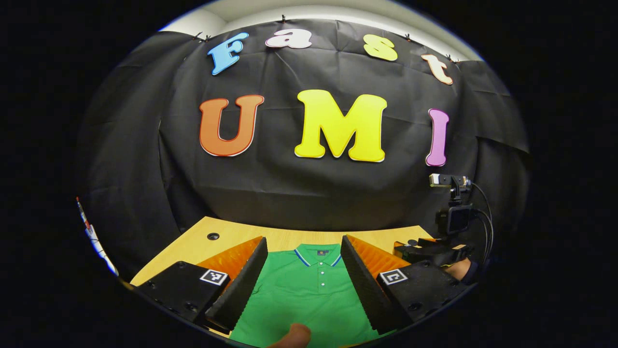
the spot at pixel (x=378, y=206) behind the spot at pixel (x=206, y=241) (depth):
151 mm
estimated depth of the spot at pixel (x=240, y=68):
497 mm
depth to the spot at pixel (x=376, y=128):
532 mm
